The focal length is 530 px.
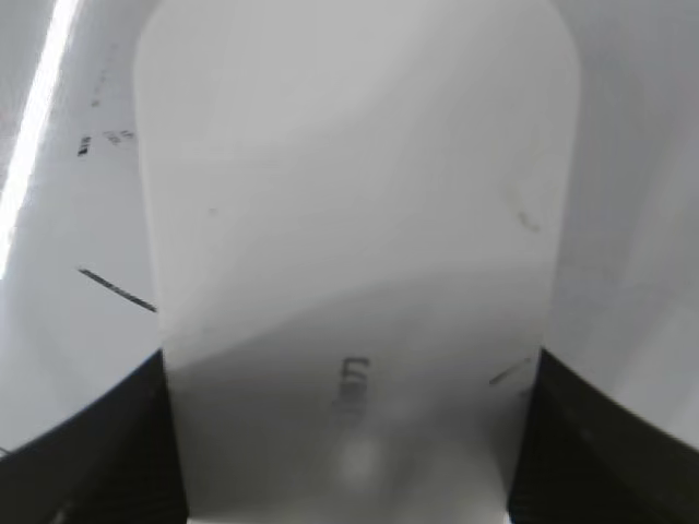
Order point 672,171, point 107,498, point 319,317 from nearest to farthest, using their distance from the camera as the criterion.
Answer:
1. point 107,498
2. point 319,317
3. point 672,171

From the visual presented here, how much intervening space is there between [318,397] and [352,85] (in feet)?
0.167

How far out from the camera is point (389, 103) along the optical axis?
2.99 inches

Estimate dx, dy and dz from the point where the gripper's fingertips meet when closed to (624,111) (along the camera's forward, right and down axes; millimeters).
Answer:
(8, 66, -57)

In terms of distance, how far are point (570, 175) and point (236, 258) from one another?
0.091 meters

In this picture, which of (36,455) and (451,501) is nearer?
(36,455)

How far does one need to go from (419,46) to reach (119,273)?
0.117 m

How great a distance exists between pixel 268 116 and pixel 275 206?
13 mm

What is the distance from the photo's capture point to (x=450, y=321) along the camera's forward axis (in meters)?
0.086

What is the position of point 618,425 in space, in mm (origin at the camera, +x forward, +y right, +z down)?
(79, 39, 27)

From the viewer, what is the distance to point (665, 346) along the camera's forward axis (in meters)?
0.148

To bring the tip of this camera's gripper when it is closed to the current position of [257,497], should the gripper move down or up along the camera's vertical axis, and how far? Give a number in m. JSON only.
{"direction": "down", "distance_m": 0.021}

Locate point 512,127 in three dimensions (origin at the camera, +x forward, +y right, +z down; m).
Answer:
(0.077, 0.023, -0.016)

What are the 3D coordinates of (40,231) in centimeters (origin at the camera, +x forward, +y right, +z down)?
(15.4, -8.8, -0.3)

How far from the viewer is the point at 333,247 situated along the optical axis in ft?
0.270

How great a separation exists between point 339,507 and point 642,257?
3.89 inches

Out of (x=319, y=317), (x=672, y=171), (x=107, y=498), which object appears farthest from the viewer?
(x=672, y=171)

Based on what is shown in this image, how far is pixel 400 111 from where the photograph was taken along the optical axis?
0.250 feet

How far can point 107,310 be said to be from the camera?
0.160 meters

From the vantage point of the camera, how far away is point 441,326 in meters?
0.087

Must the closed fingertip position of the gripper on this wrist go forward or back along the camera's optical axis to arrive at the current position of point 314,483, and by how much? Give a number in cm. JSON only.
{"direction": "back", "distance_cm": 2.5}

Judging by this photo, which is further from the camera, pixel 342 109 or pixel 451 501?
pixel 451 501

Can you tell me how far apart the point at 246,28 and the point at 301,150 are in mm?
18

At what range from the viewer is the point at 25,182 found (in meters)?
0.149

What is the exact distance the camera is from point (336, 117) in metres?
0.077

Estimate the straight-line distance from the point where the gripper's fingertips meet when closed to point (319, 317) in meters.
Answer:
0.038
